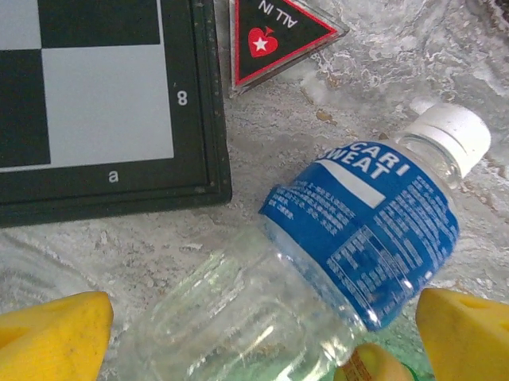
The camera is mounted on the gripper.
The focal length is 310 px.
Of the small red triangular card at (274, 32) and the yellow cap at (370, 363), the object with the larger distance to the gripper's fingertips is the small red triangular card.
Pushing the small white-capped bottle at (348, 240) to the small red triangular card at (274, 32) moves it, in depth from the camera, farther
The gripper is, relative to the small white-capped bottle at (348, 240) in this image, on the left.
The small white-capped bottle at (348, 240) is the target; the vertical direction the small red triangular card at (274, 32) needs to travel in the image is down.
